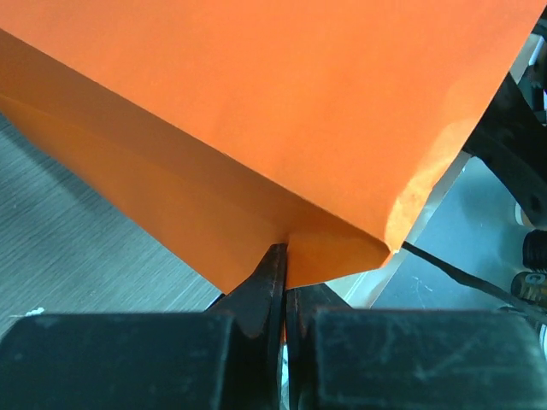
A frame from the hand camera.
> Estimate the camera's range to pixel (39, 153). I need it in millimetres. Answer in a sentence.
Along the camera's viewing axis, pixel (39, 153) is 270 millimetres out.
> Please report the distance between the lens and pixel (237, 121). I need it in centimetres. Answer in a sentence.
Measured from the camera, pixel (237, 121) is 10.6 centimetres away.
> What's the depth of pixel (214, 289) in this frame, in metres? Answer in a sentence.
Pixel (214, 289) lies at roughly 0.353 metres from the camera.
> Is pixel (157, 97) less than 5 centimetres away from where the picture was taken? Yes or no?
No.
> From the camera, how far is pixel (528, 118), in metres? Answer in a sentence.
Pixel (528, 118) appears at a camera distance of 0.169 metres.
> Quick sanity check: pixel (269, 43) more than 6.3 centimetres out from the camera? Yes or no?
Yes.
